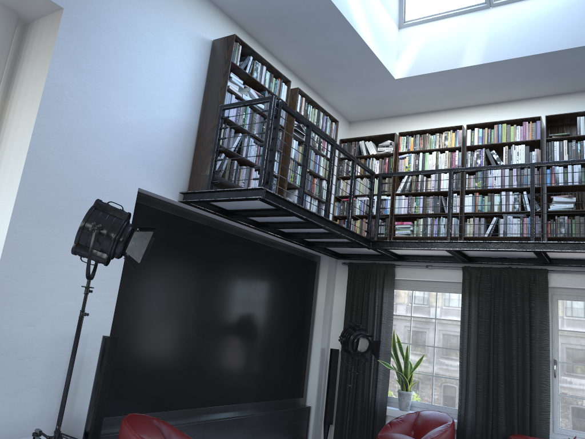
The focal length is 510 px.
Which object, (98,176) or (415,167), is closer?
(98,176)

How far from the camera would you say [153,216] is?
4548mm

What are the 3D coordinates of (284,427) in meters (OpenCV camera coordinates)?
(-0.09, 2.72, 6.02)

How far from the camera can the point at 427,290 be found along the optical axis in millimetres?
6514

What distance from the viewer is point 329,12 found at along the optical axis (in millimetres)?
5098

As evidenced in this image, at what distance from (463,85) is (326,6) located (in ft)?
7.21

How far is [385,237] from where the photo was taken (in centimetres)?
662

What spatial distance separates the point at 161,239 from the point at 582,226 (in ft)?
14.4

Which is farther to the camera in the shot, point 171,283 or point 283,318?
point 283,318

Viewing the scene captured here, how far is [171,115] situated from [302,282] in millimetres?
2989

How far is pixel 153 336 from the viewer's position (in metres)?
4.50

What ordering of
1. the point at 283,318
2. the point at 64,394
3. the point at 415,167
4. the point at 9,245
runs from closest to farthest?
1. the point at 64,394
2. the point at 9,245
3. the point at 283,318
4. the point at 415,167

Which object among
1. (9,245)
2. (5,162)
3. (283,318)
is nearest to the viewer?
(9,245)

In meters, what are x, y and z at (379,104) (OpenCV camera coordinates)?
(1.20, -1.30, 7.00)

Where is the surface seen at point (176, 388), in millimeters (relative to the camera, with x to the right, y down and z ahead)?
(-1075, 1758, 4706)

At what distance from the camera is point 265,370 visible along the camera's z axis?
231 inches

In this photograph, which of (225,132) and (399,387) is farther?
(399,387)

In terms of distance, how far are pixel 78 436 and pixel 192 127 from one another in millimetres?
2747

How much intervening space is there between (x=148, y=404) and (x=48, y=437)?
1.51 metres

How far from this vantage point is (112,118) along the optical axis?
4.08 m

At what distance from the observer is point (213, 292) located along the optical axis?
5.17 meters

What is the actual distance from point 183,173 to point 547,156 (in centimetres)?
410

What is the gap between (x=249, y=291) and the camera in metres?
5.68
